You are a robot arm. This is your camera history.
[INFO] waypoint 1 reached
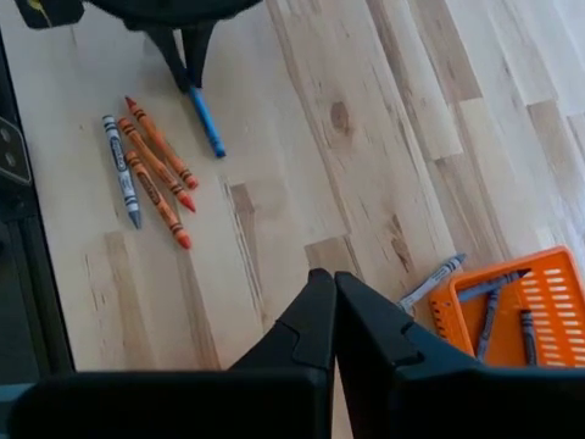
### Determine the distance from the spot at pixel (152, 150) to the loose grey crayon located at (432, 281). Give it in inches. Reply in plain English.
roughly 10.0 in

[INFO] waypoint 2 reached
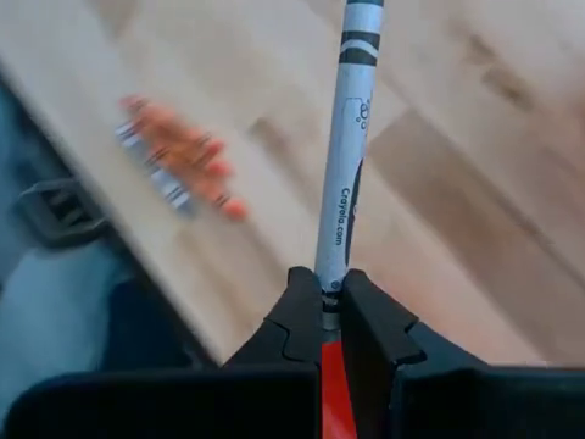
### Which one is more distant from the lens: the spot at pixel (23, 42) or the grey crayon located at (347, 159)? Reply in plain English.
The spot at pixel (23, 42).

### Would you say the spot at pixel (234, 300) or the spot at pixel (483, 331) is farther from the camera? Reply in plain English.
The spot at pixel (234, 300) sits farther back.

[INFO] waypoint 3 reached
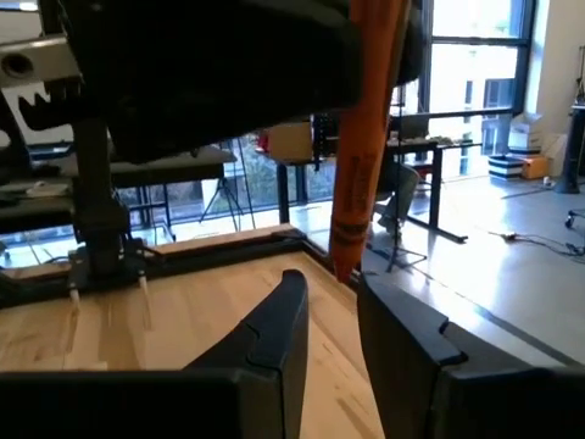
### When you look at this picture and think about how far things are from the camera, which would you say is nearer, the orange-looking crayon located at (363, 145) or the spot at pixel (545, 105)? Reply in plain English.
The orange-looking crayon located at (363, 145) is closer to the camera.

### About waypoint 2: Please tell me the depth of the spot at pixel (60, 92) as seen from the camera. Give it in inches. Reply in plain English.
It's 13.0 in away.

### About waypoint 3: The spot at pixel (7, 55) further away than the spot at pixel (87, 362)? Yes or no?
No.

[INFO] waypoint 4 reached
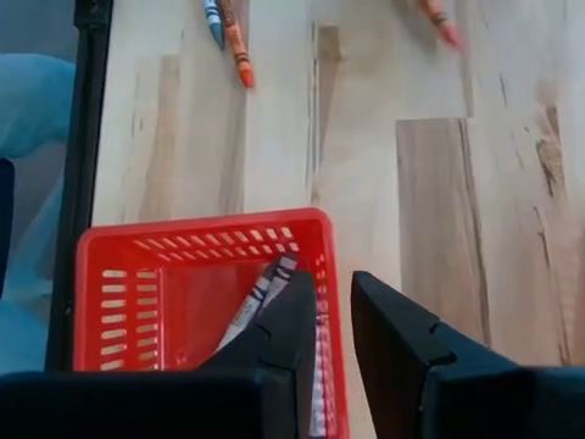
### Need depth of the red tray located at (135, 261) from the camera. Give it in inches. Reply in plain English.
Roughly 8.0 in from the viewpoint.

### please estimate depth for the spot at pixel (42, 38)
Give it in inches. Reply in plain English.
Somewhere near 50.6 in.

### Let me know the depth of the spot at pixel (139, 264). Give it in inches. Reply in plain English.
It's about 8.2 in away.

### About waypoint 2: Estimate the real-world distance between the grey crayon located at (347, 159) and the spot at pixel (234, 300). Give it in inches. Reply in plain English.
~8.6 in

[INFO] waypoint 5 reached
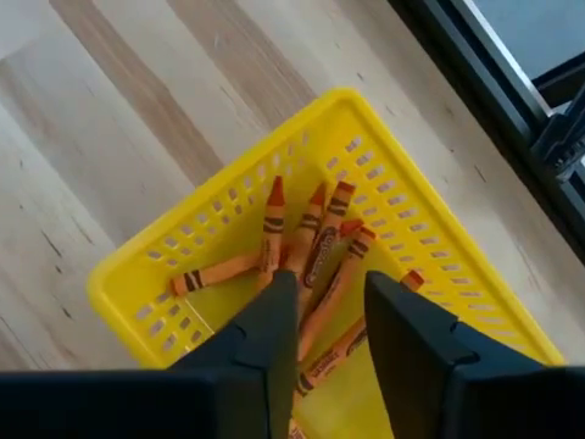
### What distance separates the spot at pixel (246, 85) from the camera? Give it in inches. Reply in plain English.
Estimated at 7.6 in.

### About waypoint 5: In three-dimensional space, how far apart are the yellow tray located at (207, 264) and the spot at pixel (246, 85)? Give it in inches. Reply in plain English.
About 3.5 in.

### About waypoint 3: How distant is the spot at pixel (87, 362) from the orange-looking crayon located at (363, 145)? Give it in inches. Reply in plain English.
Just about 21.0 in.

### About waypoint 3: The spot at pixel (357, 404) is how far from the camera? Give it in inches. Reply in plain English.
The depth is 15.9 in.

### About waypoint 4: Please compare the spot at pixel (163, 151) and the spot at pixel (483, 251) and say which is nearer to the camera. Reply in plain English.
The spot at pixel (483, 251).

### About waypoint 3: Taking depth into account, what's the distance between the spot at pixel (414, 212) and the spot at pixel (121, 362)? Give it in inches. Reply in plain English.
That's roughly 134.8 in.

